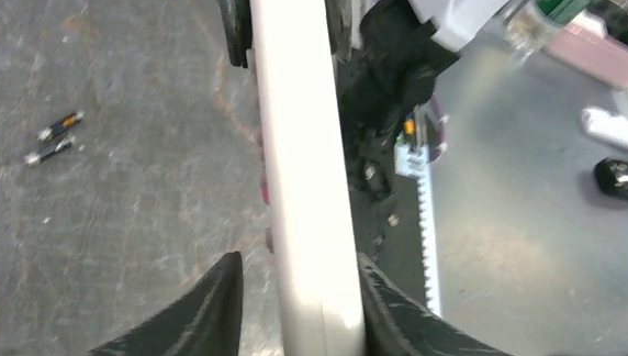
What's the distance between the surface at (x=169, y=313) and the table at (x=101, y=58)?

about 42.6 cm

What's the range from the camera to the surface at (x=460, y=336)?

about 8.4 cm

Quick one: depth of the table at (x=101, y=58)?

about 45.5 cm

Could you estimate how far the surface at (x=214, y=43) is from the camera?

about 52.0 cm

The surface at (x=152, y=306) closer than 77 cm to the lens? Return a boolean.

true

What's the range from the camera to the surface at (x=169, y=313)?

about 9.4 cm

the depth at the surface at (x=563, y=135)?

about 68.4 cm

For this image, determine the depth of the surface at (x=292, y=244).

about 9.6 cm

